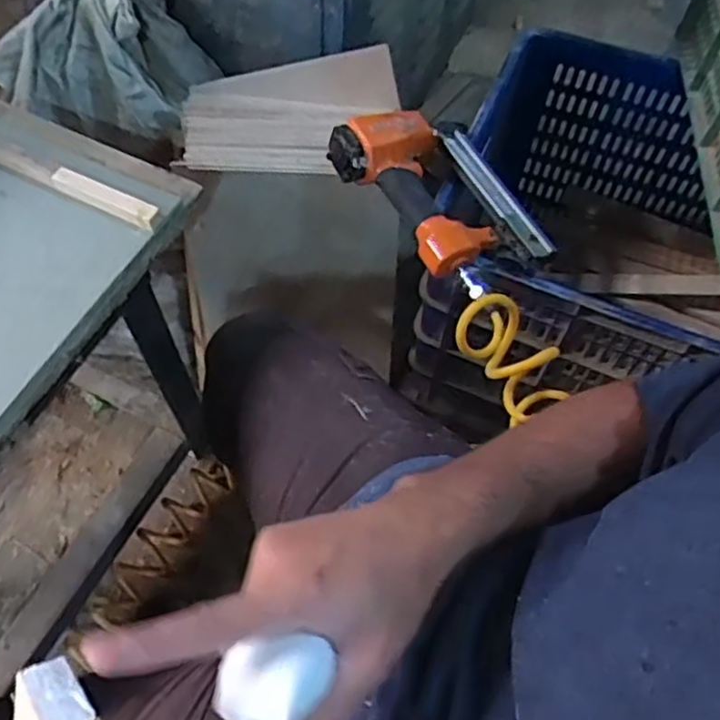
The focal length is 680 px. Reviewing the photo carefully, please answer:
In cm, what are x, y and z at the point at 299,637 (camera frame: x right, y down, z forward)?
(-2.5, 11.6, 28.1)

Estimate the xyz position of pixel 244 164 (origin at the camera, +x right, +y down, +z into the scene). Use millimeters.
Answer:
(-133, -225, 777)

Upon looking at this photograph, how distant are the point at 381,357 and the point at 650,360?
0.354 metres

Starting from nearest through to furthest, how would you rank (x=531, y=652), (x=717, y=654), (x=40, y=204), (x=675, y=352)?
1. (x=717, y=654)
2. (x=531, y=652)
3. (x=40, y=204)
4. (x=675, y=352)

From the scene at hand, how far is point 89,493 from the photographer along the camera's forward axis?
97.3 centimetres

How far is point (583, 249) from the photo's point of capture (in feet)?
3.367

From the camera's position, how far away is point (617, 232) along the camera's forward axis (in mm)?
1035

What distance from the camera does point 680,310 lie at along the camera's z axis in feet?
3.334

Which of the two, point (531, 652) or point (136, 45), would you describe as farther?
point (136, 45)

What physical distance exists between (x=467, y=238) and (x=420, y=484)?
0.386 meters

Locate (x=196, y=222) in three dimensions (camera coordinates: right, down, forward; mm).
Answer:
(-206, -173, 848)

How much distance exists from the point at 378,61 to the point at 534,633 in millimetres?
673

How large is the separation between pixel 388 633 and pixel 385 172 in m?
0.530

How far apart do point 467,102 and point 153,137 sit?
60.4cm

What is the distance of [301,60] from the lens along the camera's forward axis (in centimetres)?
81.1

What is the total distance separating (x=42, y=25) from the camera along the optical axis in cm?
76.6

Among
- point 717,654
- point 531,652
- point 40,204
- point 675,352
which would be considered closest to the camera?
point 717,654

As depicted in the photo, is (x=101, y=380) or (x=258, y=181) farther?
(x=101, y=380)

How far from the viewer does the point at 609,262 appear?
3.387 feet

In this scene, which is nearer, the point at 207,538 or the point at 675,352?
the point at 675,352

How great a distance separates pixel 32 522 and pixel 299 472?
0.551 meters

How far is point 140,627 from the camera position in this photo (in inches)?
9.91

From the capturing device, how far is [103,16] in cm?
75.1
